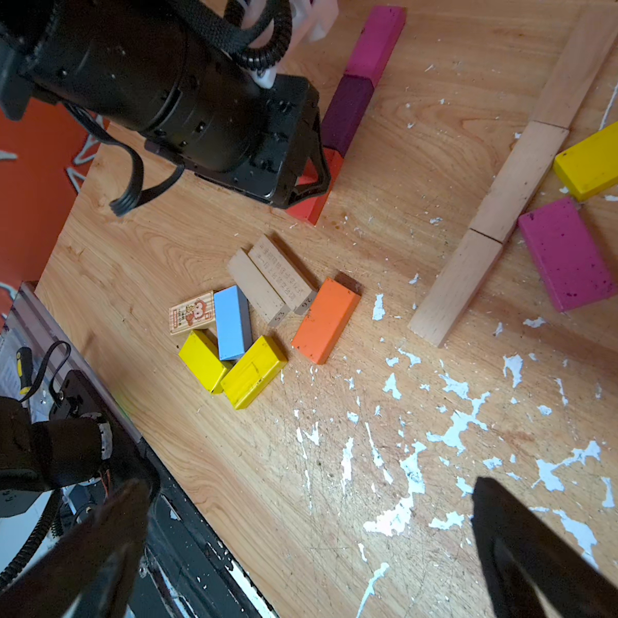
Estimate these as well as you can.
A tight bounding box around the magenta block at <566, 256> must grow to also include the plain wood block at <446, 301>. Which side edge has to be pushed outward, the right or left one? Answer: Left.
Which way should I slide the crop box to centre the magenta block at <566, 256>, right or left? Answer: Right.
Is the gripper's horizontal pixel coordinate larger or smaller than the plain wood block at <446, 301>'s, when x is measured from the right edge of the camera image? Answer: Larger.
